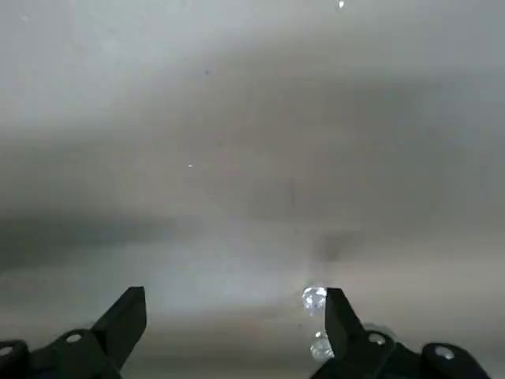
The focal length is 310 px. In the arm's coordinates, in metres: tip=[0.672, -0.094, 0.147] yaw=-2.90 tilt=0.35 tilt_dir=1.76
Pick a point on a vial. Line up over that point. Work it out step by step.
Vial: pixel (314, 298)
Going straight down, the gripper lands at: (250, 177)
Gap right in the image ~ 0.072 m
Gap up in the image ~ -0.152 m
Image right, in the arm's axes = (cos(yaw), sin(yaw)) = (cos(-2.90), sin(-2.90)) = (-0.971, -0.239)
Image up, in the arm's axes = (-sin(yaw), cos(yaw)) = (0.239, -0.971)
Move = gap right * image right + gap up * image up = 0.072 * (-0.971, -0.239) + (-0.152) * (0.239, -0.971) = (-0.106, 0.130) m
New position = tip + move = (0.672, -0.094) + (-0.106, 0.130) = (0.566, 0.036) m
Length of the move = sqrt((-0.106)**2 + 0.130**2) = 0.168 m
Lined up before the move (within 0.02 m)? 0.168 >= 0.02, so no
